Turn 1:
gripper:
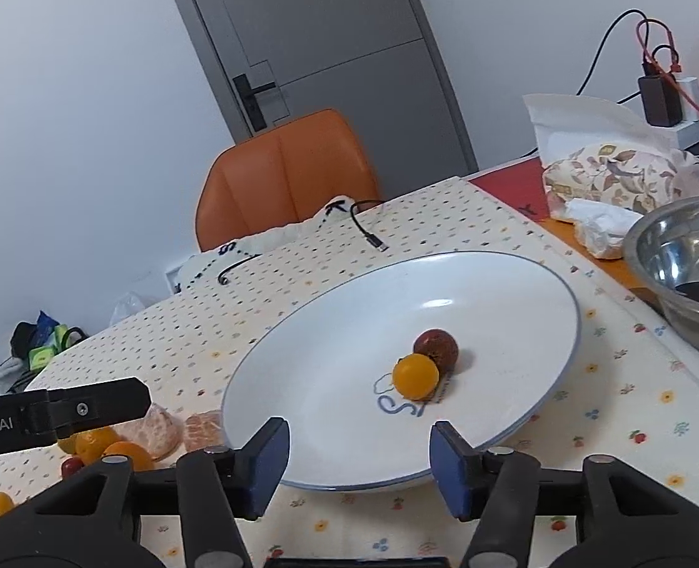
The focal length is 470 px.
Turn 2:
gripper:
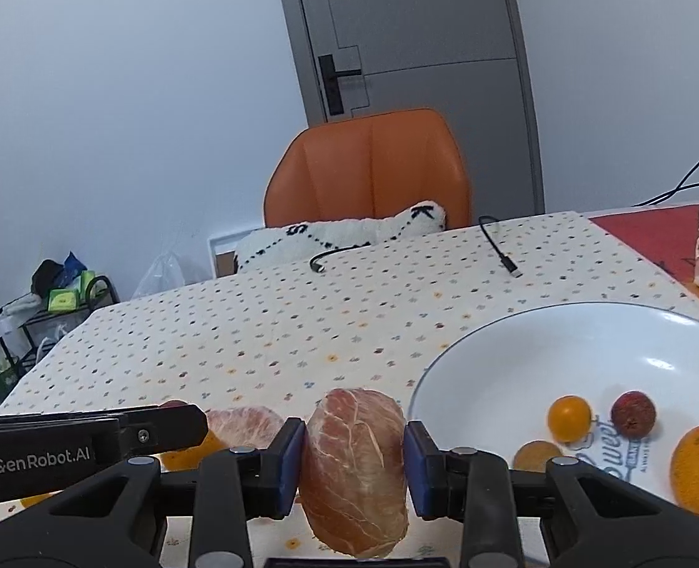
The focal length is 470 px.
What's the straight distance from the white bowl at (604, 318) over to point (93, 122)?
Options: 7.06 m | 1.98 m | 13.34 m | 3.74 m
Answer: 1.98 m
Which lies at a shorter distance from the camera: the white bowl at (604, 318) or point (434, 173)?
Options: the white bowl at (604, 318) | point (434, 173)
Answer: the white bowl at (604, 318)
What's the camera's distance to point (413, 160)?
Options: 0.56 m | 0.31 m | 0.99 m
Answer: 0.99 m
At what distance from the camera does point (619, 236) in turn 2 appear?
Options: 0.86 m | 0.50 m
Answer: 0.50 m
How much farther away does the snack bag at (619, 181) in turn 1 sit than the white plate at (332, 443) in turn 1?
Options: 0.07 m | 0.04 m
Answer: 0.07 m
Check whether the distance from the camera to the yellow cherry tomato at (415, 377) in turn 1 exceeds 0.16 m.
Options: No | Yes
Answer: Yes
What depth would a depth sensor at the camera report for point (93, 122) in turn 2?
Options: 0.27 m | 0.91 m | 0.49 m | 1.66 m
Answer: 1.66 m
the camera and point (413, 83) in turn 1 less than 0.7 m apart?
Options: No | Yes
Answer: No
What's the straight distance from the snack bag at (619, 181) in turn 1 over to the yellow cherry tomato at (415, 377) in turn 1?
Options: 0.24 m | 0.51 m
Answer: 0.24 m
